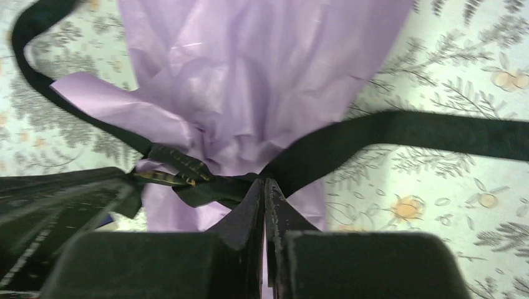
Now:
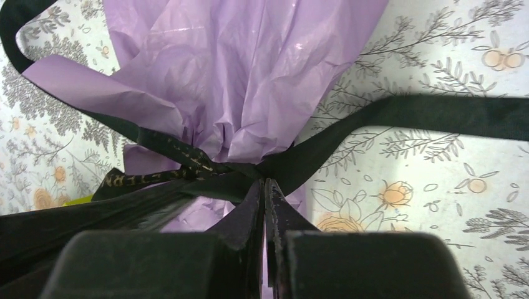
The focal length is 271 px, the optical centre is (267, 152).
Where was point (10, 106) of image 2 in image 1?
[19, 118]
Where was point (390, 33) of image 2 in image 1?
[402, 54]
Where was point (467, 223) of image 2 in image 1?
[478, 236]
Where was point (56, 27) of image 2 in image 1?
[68, 41]
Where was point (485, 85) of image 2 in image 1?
[495, 104]
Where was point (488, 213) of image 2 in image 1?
[498, 227]
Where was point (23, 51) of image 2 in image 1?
[32, 64]
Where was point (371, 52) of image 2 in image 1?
[384, 71]
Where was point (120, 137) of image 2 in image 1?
[131, 151]
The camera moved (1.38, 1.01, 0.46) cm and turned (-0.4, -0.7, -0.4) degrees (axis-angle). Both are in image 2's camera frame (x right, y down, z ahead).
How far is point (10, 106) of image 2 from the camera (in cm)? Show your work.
Same point in image 1: (19, 118)
Lens distortion: small
With the camera's turn undone = (19, 118) rotated by (0.4, 0.7, 0.4) degrees = (25, 115)
Parallax in x = 25 - 10 = 15 px
Pixels from centre = 25 - 267 = -242 px
Depth = (focal length * move right - pixels from centre * move ahead) / parallax = (271 * 1.38 - (-242) * 0.46) / 15 = (373.98 - (-111.32)) / 15 = 485.3 / 15 = 32.4 cm
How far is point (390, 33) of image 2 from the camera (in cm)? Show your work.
Same point in image 1: (402, 54)
Lens distortion: small
With the camera's turn undone = (402, 54) rotated by (0.4, 0.7, 0.4) degrees = (407, 52)
Parallax in y = 52 - 33 = 19 px
Pixels from centre = 52 - 152 = -100 px
Depth = (focal length * move down - pixels from centre * move ahead) / parallax = (271 * 1.01 - (-100) * 0.46) / 19 = (273.71 - (-46)) / 19 = 319.71 / 19 = 16.8 cm
